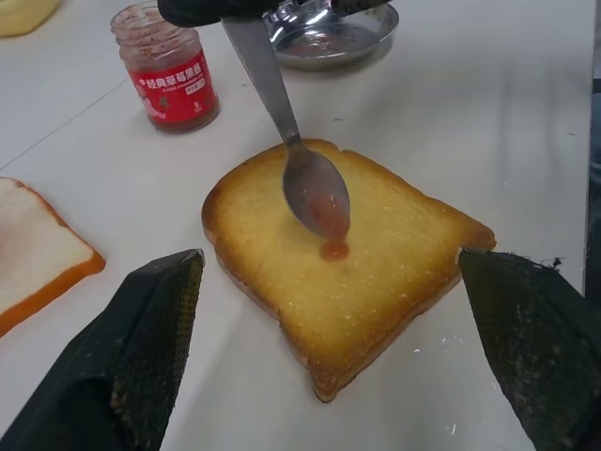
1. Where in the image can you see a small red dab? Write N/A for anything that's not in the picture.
[334, 251]
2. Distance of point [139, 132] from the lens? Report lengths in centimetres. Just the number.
29.5
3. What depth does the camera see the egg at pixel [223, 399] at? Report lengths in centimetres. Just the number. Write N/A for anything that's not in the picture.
N/A
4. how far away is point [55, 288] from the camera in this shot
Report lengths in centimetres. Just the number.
19.4
